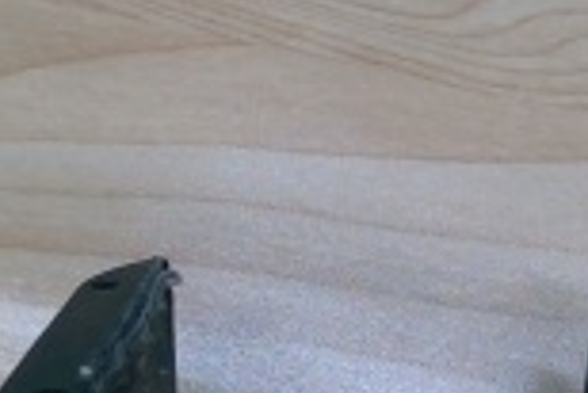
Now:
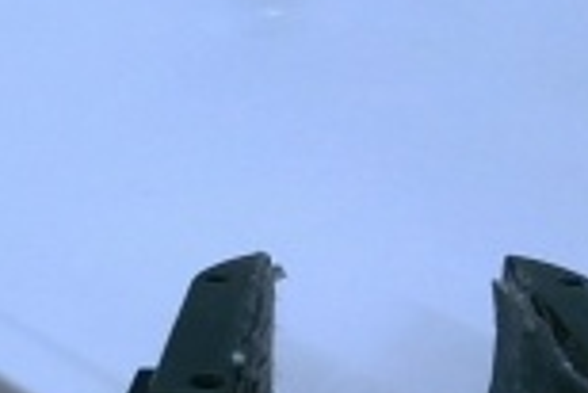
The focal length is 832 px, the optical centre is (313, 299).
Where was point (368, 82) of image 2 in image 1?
out of view
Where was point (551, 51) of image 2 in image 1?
out of view
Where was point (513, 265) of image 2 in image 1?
on the gripper
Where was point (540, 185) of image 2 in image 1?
out of view
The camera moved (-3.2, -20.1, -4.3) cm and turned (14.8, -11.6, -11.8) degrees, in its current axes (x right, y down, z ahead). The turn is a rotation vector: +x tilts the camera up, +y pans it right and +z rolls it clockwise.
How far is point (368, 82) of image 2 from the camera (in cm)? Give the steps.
Same point in image 1: out of view, so can't triangulate
Estimated depth ~ 20.2 cm
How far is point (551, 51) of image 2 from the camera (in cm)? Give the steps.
Same point in image 1: out of view, so can't triangulate
Estimated depth ~ 20.9 cm
